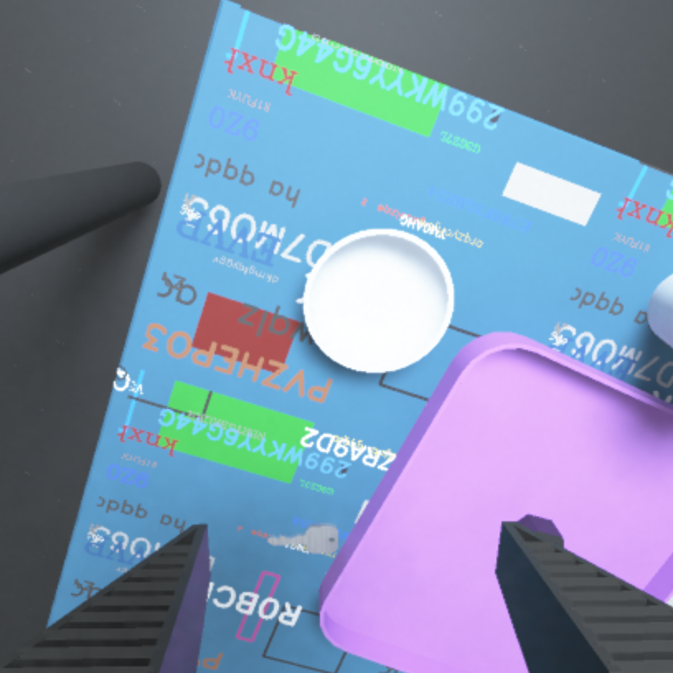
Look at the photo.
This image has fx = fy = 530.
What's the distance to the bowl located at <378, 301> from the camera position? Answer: 0.32 m from the camera.
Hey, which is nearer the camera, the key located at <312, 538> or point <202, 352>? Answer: Point <202, 352> is in front.
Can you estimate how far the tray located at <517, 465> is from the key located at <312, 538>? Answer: They're about 0.15 m apart.
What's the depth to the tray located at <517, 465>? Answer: The tray located at <517, 465> sits about 0.37 m away.
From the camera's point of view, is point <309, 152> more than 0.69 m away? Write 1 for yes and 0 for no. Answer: 0
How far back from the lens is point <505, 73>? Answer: Depth: 1.04 m.
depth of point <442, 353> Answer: Roughly 0.34 m.
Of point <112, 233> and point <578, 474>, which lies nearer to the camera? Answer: Point <578, 474> is nearer.
